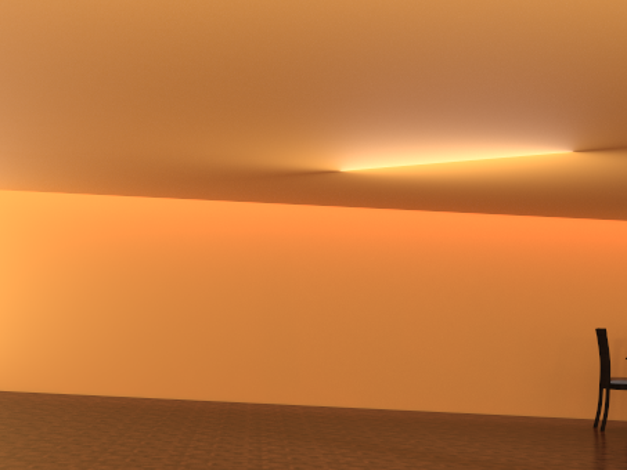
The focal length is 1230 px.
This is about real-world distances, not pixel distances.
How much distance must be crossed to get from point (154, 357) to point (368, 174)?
3476mm

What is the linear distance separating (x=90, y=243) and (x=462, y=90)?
246 inches

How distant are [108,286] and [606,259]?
4366mm

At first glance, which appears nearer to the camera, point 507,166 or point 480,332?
point 507,166

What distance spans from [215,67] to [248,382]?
624cm

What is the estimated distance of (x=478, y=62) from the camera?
14.6 ft

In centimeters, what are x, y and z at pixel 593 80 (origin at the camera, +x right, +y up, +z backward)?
(104, 57, -468)

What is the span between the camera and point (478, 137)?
20.3 ft

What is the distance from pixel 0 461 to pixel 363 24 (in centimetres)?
313

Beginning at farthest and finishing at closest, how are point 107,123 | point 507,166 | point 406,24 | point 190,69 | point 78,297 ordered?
1. point 78,297
2. point 507,166
3. point 107,123
4. point 190,69
5. point 406,24

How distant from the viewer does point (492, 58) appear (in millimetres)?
4370

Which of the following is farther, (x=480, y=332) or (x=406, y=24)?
(x=480, y=332)

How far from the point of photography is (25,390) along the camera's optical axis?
10551 millimetres

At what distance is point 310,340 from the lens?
10694 mm

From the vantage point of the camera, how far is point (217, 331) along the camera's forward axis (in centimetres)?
1066

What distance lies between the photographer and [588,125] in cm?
568

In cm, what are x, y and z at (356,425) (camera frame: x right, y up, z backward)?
(31, -140, -896)

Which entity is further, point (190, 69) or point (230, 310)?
point (230, 310)

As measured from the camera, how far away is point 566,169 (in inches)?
287

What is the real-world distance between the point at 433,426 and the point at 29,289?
3793mm

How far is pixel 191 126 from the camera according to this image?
246 inches

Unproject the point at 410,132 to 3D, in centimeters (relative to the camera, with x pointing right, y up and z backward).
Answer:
(48, 50, -612)

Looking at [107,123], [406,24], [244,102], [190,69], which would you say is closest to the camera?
[406,24]
